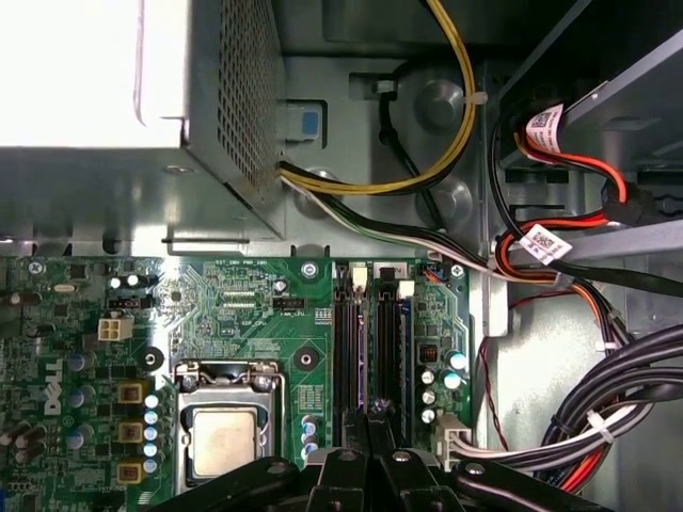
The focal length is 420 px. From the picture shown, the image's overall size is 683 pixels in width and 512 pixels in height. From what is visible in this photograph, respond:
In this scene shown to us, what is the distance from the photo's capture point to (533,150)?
0.539 feet

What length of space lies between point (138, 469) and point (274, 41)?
0.204 meters

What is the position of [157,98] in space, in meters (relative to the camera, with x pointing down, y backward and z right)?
(-0.026, -0.067, -0.030)

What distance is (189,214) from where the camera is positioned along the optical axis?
13.5 centimetres

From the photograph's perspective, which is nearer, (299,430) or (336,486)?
(336,486)

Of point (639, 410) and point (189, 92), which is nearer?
point (189, 92)

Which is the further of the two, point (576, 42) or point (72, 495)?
point (72, 495)

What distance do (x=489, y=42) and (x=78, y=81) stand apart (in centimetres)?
19.4

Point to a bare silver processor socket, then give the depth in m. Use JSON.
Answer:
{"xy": [224, 443], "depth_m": 0.197}

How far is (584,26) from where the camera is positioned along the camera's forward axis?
0.146 metres

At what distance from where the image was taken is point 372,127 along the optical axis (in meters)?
0.224

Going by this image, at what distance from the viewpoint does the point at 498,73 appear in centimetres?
21.8

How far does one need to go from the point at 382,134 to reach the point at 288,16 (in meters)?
0.072

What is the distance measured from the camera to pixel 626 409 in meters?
0.152

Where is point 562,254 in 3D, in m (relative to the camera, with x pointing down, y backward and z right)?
(-0.002, -0.136, 0.072)

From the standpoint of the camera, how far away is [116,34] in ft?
0.221

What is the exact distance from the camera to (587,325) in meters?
0.226

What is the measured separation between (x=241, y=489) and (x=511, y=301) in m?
0.175
